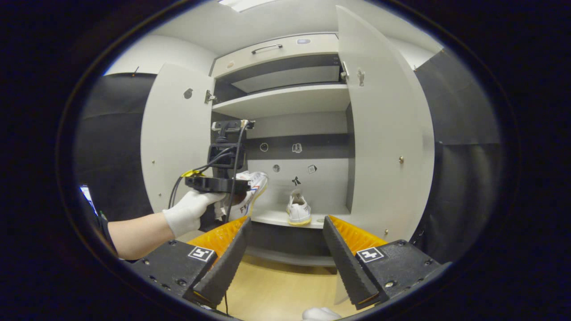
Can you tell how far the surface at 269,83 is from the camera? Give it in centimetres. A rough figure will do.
It's about 58 cm away.
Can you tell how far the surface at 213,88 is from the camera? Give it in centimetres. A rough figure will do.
It's about 44 cm away.
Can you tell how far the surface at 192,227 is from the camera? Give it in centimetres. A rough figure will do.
It's about 17 cm away.
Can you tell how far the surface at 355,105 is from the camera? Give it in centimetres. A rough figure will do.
It's about 29 cm away.
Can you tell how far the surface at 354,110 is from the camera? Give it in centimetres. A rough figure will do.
It's about 30 cm away.
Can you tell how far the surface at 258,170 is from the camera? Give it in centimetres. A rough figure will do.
It's about 72 cm away.
